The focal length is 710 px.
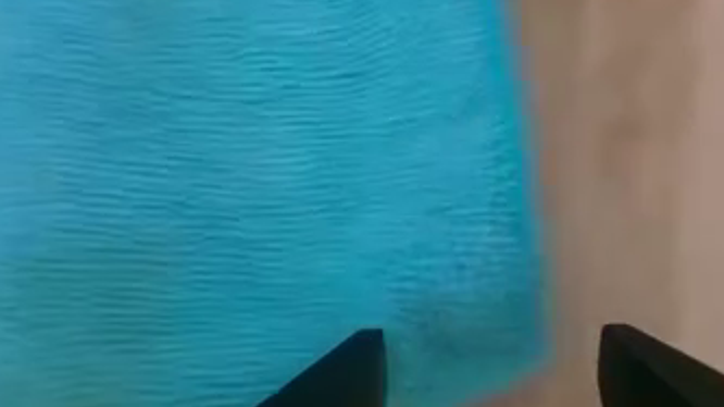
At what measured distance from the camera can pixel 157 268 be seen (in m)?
0.136

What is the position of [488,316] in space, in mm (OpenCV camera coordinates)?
(24, 22, 132)

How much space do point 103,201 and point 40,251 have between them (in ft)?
0.048

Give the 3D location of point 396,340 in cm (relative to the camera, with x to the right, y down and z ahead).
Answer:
(0.7, 2.6, 13.1)

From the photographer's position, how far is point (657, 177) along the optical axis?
0.462ft

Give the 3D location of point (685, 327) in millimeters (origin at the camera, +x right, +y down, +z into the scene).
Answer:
(64, 24, 132)

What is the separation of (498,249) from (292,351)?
4.4 cm

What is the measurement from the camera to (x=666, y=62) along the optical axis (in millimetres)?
148

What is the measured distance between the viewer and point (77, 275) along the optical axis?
0.136 meters

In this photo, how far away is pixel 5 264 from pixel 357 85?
7.5cm

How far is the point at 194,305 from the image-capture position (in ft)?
0.438

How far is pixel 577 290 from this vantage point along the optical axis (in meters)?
0.135

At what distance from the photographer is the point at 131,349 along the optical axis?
5.17 inches

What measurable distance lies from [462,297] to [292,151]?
44 mm

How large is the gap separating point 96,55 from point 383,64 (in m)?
0.059

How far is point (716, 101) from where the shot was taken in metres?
0.145

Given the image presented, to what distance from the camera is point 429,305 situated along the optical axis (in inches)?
5.20
